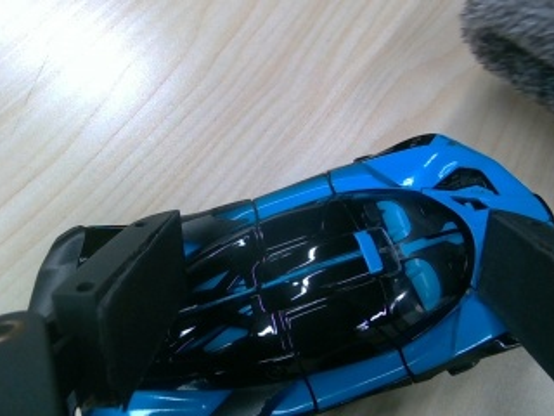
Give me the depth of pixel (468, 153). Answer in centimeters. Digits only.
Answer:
11.6
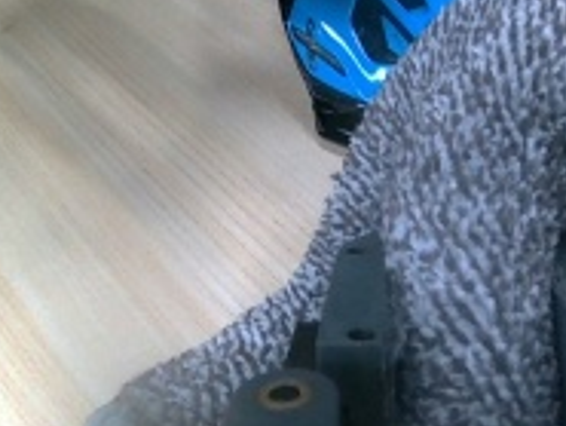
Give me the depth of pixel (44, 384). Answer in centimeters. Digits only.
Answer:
15.1
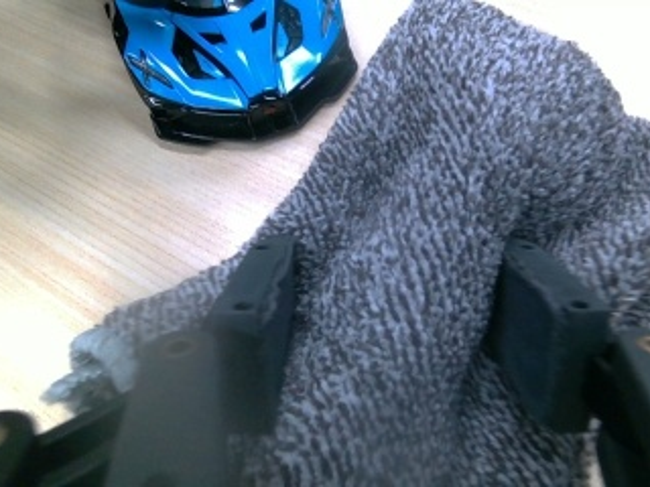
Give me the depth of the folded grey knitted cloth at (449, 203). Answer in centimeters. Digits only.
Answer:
8.0
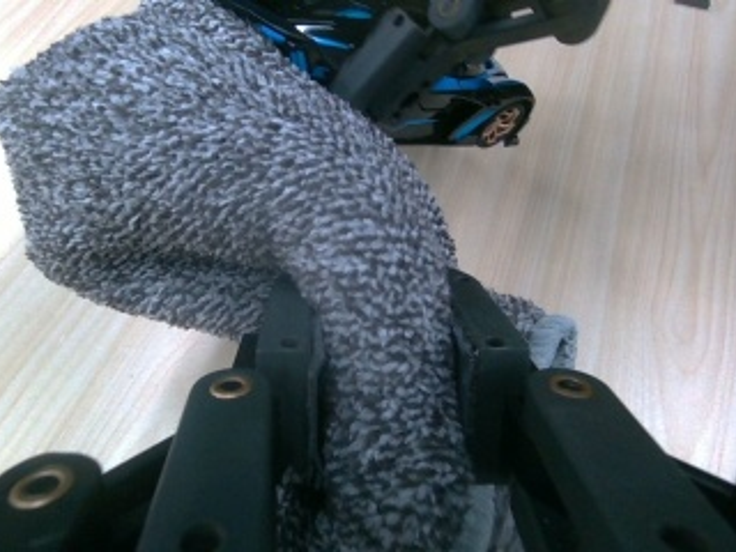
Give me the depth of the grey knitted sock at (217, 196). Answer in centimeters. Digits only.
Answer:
8.3
